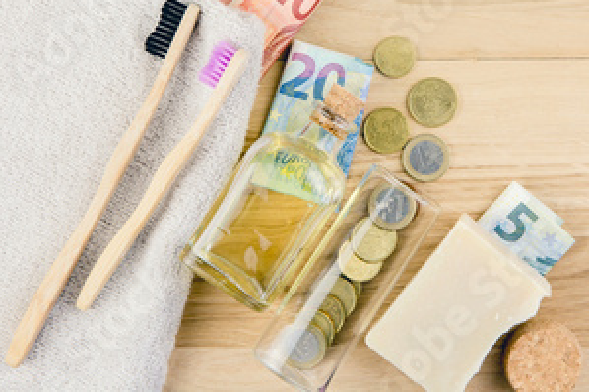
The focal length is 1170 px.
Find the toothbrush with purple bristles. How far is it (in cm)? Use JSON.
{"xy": [168, 168], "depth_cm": 54.0}
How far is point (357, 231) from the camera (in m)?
0.573
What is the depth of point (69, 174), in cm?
55.9
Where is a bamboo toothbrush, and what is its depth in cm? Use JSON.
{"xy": [113, 172], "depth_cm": 53.8}
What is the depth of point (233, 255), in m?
0.562
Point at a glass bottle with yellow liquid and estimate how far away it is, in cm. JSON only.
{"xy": [274, 205], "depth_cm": 56.1}
